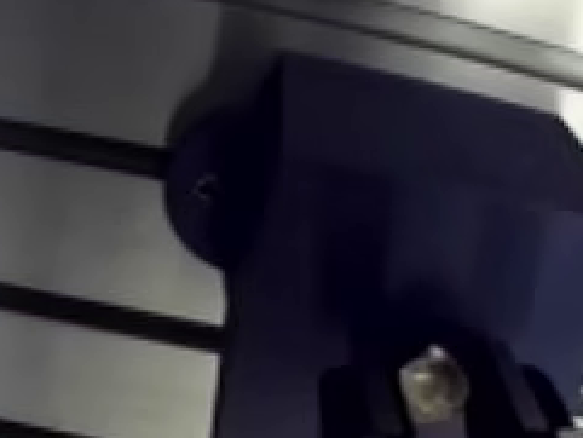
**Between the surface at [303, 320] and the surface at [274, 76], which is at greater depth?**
surface at [274, 76]

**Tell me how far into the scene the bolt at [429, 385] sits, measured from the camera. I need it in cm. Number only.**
17.7

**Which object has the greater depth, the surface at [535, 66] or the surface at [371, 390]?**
surface at [535, 66]

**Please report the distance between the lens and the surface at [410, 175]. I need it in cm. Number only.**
17.1

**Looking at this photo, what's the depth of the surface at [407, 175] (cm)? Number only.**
17.1

